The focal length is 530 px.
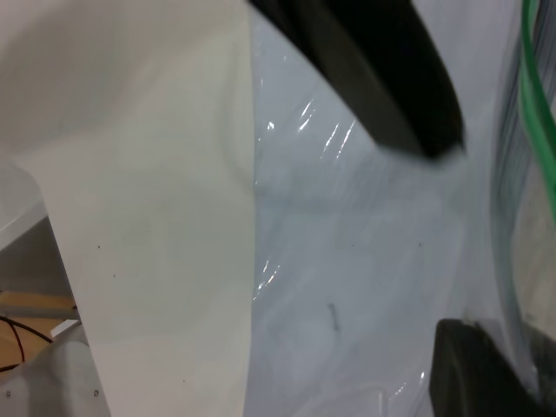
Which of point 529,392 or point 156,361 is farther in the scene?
point 156,361

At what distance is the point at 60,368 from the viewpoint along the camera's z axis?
83.1cm

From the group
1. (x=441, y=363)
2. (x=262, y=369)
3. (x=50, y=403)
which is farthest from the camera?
(x=50, y=403)

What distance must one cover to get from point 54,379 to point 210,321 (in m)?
0.620

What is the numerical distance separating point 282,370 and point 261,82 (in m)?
0.181

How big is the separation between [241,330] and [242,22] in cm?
20.3

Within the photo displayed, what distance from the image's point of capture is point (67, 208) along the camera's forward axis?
394 millimetres

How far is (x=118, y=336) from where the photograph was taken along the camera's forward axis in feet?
1.163

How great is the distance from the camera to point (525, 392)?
4.52 inches

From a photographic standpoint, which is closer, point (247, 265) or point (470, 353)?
point (470, 353)

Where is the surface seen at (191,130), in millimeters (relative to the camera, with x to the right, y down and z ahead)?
(-55, -56, 358)

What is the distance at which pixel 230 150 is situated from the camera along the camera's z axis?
34.2cm

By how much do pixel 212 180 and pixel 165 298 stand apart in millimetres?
83

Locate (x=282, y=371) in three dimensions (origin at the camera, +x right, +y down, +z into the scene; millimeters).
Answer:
(5, 88, 295)

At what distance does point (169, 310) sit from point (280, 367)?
86 millimetres

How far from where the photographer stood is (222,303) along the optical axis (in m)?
0.323

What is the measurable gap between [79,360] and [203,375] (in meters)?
0.575

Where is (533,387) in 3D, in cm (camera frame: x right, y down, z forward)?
(5.5, 3.7, 11.2)

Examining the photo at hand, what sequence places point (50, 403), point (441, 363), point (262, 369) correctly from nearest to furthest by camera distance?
point (441, 363) → point (262, 369) → point (50, 403)

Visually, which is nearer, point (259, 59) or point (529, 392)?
point (529, 392)

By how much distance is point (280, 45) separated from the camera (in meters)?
0.342

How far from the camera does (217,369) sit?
0.316 metres

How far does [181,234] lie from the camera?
348 mm
